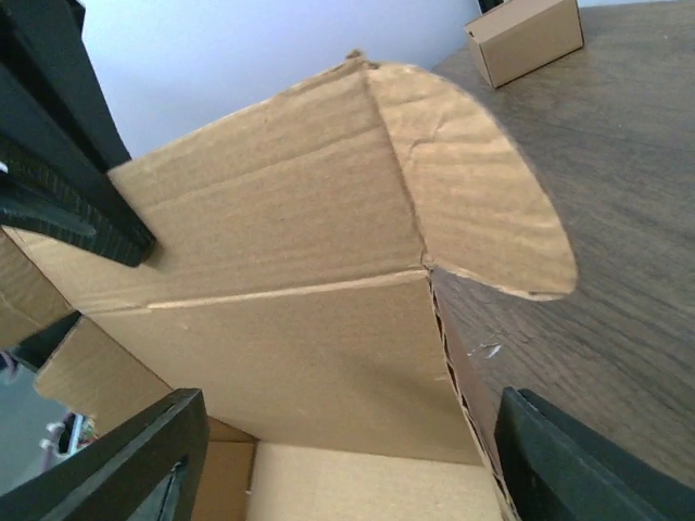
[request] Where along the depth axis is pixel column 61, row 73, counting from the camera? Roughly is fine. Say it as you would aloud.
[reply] twelve centimetres
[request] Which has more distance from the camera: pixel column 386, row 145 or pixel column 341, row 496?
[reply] pixel column 341, row 496
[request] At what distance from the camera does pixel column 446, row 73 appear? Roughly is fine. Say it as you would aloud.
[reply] sixty-six centimetres
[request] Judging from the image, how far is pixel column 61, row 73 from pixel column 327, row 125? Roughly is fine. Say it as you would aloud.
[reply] nine centimetres
